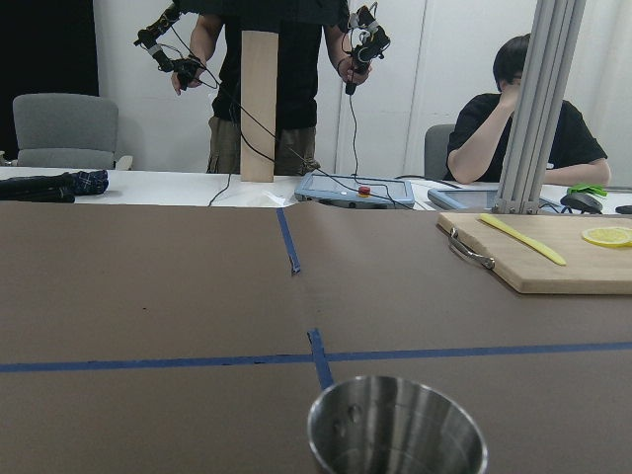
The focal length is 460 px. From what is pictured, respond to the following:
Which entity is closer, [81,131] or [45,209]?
[45,209]

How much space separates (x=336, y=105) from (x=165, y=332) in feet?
7.701

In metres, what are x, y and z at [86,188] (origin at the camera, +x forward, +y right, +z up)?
(1.052, -0.527, 0.118)

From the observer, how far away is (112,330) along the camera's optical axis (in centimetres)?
37.0

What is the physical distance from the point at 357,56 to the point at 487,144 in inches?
19.25

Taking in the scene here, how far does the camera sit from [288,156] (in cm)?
164.8

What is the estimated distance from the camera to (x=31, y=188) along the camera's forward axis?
36.65 inches

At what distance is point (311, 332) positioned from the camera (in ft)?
1.274

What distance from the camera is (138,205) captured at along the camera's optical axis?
681 mm

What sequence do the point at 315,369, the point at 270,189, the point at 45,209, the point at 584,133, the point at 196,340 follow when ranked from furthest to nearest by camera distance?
the point at 584,133, the point at 270,189, the point at 45,209, the point at 196,340, the point at 315,369

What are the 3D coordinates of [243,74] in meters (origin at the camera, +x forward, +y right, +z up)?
(1.207, -0.192, 0.434)

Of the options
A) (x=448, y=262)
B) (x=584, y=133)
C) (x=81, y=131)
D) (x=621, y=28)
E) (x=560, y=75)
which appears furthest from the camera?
(x=621, y=28)

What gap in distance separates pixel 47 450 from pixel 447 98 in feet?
8.946

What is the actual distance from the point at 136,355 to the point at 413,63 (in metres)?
2.541

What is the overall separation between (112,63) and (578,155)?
215.4 centimetres

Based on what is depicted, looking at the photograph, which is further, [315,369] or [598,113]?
[598,113]

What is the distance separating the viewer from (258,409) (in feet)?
0.973

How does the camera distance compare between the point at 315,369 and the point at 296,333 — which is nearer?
the point at 315,369

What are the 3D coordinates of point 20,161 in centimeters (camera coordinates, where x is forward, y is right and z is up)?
(204.6, -132.5, 35.0)

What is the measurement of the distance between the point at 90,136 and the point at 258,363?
215.8 centimetres

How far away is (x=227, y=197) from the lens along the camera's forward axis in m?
1.128

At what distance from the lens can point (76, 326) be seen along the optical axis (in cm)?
37.2

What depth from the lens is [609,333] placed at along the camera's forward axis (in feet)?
1.375
